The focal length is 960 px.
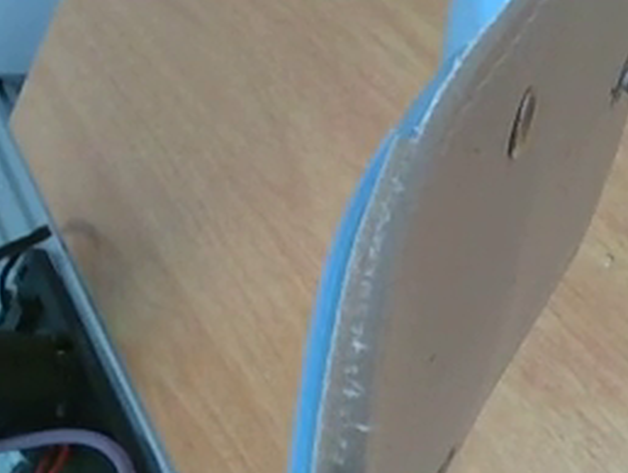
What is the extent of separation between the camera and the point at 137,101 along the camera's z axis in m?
0.521

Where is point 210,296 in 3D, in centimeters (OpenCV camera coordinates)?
(-4.6, 2.7, 43.0)

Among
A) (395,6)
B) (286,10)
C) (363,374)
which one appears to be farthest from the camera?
(286,10)

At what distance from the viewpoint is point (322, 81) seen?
398mm

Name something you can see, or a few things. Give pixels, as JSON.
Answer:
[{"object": "card holder", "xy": [517, 218]}]

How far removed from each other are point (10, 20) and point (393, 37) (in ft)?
1.417

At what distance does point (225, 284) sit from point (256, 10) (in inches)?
4.97

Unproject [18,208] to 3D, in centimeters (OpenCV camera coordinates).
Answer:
(-19.0, -1.7, 61.9)

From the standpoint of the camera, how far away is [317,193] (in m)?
0.385

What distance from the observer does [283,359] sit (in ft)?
1.249

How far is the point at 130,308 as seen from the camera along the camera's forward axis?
1.589 ft

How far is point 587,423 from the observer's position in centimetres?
26.9

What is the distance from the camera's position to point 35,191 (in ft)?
1.987

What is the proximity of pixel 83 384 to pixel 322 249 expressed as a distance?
17.7 centimetres

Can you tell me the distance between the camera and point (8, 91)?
71.6 cm

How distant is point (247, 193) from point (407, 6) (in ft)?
0.359

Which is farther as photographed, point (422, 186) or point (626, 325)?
point (626, 325)
